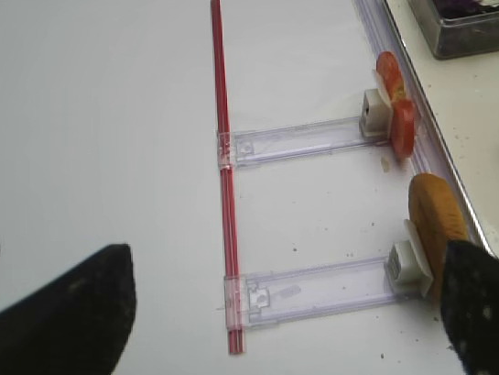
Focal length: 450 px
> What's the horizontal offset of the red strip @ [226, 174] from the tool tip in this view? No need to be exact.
Something like 5 cm to the left.
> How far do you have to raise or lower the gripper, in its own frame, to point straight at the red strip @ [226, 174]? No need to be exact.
Move the gripper 8 cm down.
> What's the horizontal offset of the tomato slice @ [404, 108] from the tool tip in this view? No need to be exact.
Something like 9 cm to the right.
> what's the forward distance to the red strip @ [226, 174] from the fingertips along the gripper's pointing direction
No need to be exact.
I'd say 26 cm.
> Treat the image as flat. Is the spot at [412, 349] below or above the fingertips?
In the image, the spot at [412, 349] is below the fingertips.
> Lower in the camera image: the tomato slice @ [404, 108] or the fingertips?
The fingertips are lower in the camera image.
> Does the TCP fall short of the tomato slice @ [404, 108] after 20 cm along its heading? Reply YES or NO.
YES
